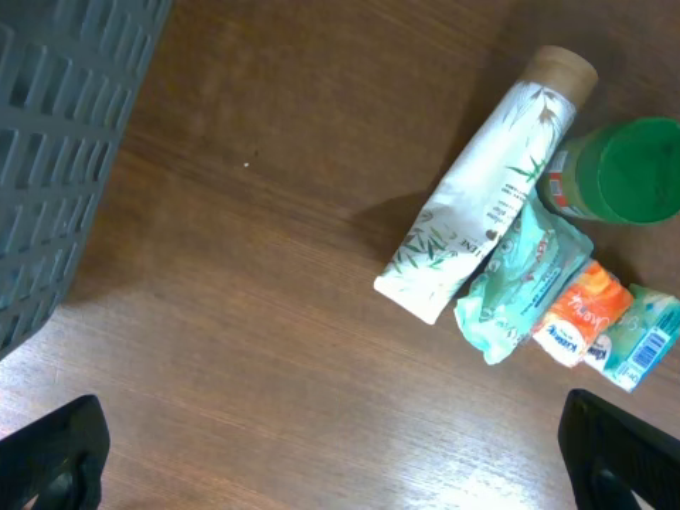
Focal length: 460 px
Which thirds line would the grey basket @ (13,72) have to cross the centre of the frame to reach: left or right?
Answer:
right
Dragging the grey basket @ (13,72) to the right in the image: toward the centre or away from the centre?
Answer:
toward the centre
